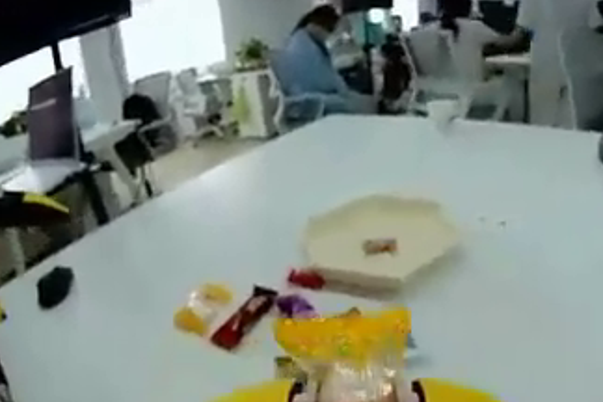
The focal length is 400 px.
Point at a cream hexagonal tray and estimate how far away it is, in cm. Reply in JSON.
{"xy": [415, 222], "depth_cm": 57.4}
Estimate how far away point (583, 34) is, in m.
1.139
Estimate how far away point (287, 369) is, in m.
0.341
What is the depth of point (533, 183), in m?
0.675
